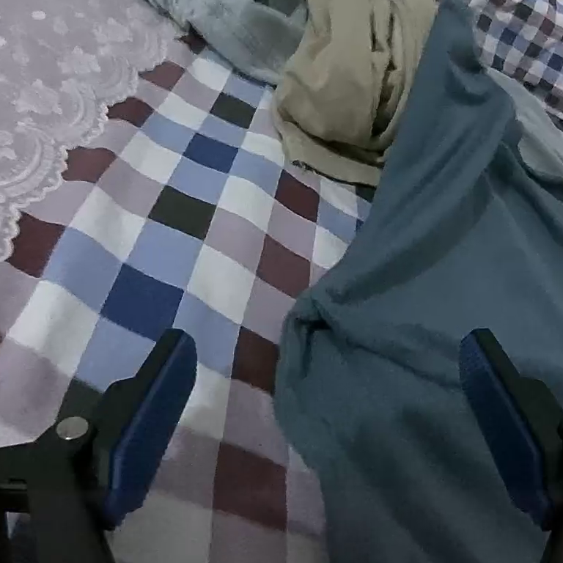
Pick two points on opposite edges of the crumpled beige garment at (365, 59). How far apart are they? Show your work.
True size ≈ 7.9 cm
Endpoints: (290, 57), (419, 61)
Apparent size = √((419 - 290)² + (61 - 57)²) = 129 px
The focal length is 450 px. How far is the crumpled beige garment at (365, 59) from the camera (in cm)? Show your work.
Distance from the camera = focal length · true size / apparent size = 450 · 7.9 / 129 = 27.6 cm
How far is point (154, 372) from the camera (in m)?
0.086
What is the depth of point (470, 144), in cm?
25.0
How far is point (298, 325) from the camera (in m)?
0.169
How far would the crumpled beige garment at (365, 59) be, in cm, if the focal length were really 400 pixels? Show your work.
Distance from the camera = focal length · true size / apparent size = 400 · 7.9 / 129 = 24.5 cm
